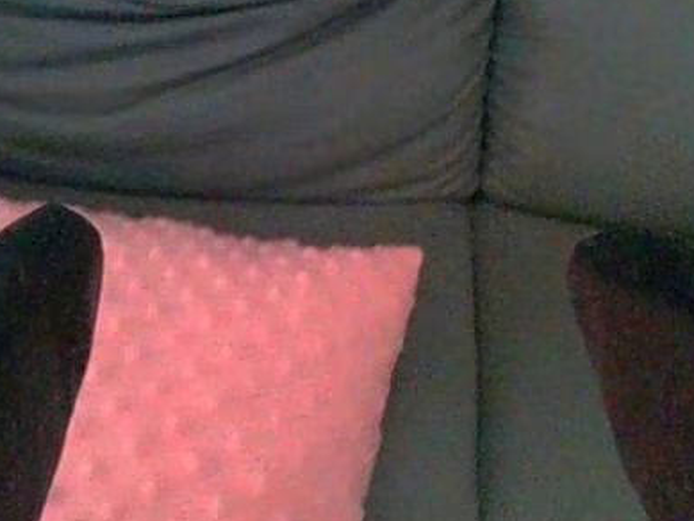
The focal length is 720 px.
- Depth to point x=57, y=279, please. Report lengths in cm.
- Approx. 7.9 cm
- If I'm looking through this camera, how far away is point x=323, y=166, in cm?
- Approx. 50.5 cm
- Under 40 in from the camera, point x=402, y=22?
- Yes
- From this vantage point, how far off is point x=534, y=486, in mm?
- Approx. 407 mm
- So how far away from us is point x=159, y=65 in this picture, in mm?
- Approx. 464 mm
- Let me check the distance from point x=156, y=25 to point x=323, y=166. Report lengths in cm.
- Approx. 14.8 cm
